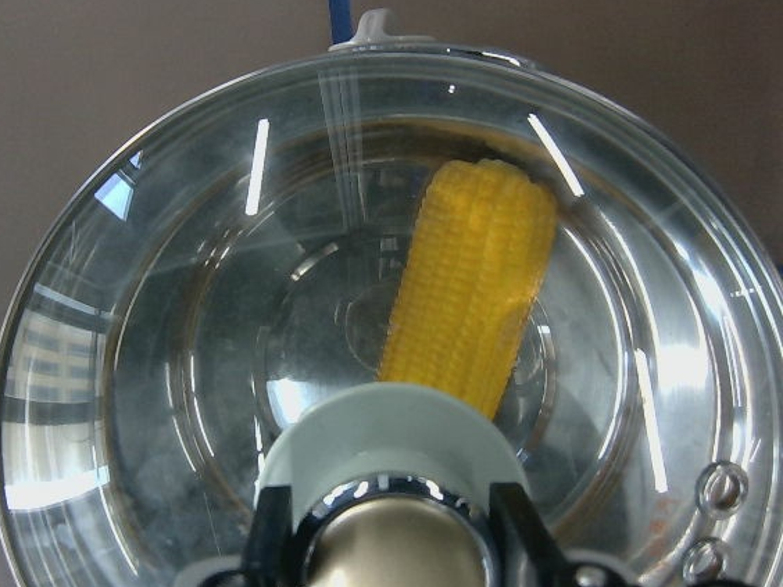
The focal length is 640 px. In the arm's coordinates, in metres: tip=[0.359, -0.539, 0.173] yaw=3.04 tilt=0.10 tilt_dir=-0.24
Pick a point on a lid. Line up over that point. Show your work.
Lid: at (146, 364)
Spot straight below the gripper: (390, 518)
Gap right in the image ~ -0.093 m
Gap up in the image ~ 0.023 m
Image right, in the arm's axes = (cos(yaw), sin(yaw)) = (cos(3.04), sin(3.04)) = (-0.995, 0.101)
Image up, in the arm's axes = (-sin(yaw), cos(yaw)) = (-0.101, -0.995)
Move = gap right * image right + gap up * image up = -0.093 * (-0.995, 0.101) + 0.023 * (-0.101, -0.995) = (0.090, -0.032) m
Target = tip + move = (0.359, -0.539) + (0.090, -0.032) = (0.449, -0.571) m
Length of the move = sqrt(0.090**2 + (-0.032)**2) = 0.096 m
Lined up to begin with (within 0.02 m)? 0.096 >= 0.02, so no
